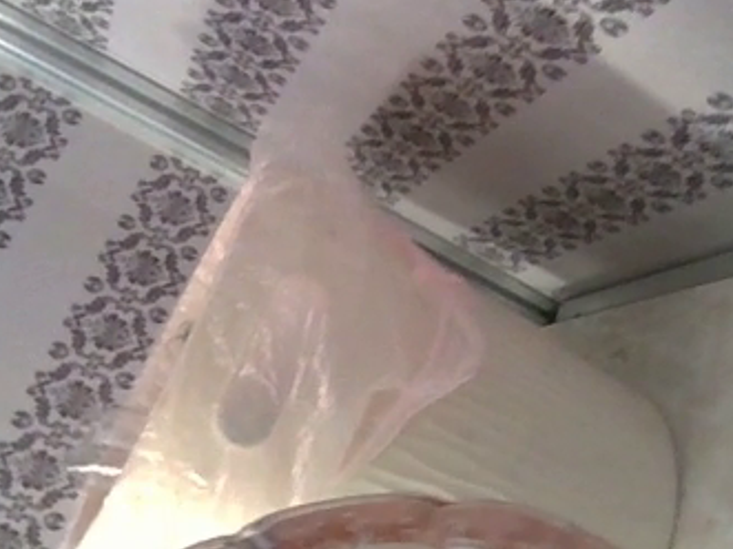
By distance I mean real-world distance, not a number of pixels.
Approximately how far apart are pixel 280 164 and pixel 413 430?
0.511 ft

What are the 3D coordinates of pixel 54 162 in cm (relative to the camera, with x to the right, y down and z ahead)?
(-25.5, -9.1, 72.5)

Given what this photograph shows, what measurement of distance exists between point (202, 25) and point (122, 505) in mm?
357

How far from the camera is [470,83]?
22.07 inches

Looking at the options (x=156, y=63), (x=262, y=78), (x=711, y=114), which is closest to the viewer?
(x=711, y=114)

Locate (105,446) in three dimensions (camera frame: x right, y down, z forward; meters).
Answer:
(-0.208, 0.137, 0.698)

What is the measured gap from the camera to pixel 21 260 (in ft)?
2.306

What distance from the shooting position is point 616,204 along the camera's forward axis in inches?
24.54

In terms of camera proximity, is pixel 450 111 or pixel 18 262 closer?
pixel 450 111

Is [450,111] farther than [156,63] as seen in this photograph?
No

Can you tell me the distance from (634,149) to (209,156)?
0.367 meters

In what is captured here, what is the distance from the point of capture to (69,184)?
0.726m

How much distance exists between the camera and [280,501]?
41.3cm

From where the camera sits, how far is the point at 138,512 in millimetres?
411

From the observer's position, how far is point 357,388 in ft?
1.356

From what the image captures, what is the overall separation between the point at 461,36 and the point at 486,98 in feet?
0.191

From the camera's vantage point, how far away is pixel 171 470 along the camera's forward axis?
0.401 metres

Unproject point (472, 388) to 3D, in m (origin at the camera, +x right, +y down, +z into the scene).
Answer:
(0.056, 0.060, 0.456)

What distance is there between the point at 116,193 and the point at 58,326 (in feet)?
0.394

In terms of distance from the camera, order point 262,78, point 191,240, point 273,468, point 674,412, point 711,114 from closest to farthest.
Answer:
point 273,468
point 711,114
point 674,412
point 262,78
point 191,240

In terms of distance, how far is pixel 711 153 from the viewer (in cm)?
52.5

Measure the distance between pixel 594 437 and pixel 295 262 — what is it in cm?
20.6

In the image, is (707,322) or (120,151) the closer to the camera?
(707,322)
